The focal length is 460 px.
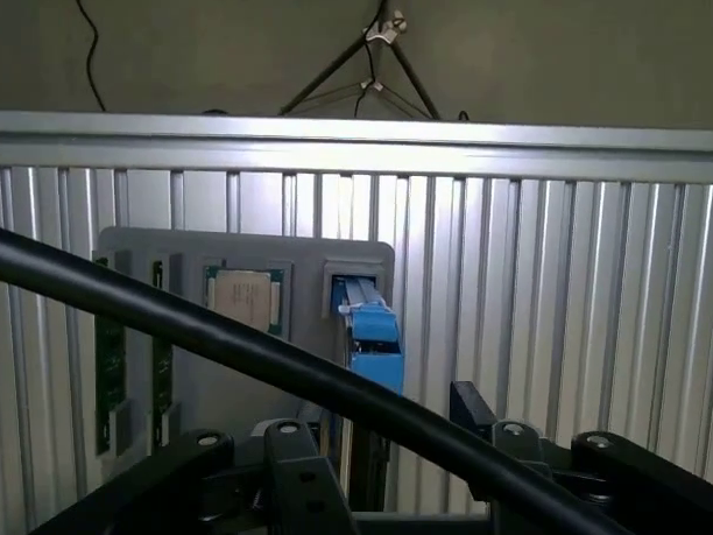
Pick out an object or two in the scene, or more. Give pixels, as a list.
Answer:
- black cable (217, 333)

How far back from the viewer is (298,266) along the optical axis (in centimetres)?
31.8

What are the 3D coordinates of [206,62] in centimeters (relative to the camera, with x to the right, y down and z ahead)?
(-36.1, -49.4, 110.3)

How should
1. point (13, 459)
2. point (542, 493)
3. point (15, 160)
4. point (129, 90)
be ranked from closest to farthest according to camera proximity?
point (542, 493), point (15, 160), point (13, 459), point (129, 90)

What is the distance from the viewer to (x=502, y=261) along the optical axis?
0.33m

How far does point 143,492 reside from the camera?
78 mm

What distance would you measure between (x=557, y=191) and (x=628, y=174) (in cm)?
5.4

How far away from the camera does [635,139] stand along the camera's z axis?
1.069 ft

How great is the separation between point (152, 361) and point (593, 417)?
1.058ft

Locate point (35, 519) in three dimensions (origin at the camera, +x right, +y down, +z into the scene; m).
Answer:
(-0.246, 0.193, 0.345)

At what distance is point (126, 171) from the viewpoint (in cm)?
32.0

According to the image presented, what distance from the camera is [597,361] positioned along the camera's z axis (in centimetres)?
34.1

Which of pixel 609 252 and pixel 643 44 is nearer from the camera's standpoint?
pixel 609 252

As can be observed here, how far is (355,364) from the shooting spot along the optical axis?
168 mm

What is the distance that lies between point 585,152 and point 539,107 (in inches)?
36.23

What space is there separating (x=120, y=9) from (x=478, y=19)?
86.4 cm

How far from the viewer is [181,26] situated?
3.604 ft

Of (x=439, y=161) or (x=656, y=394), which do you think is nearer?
(x=439, y=161)
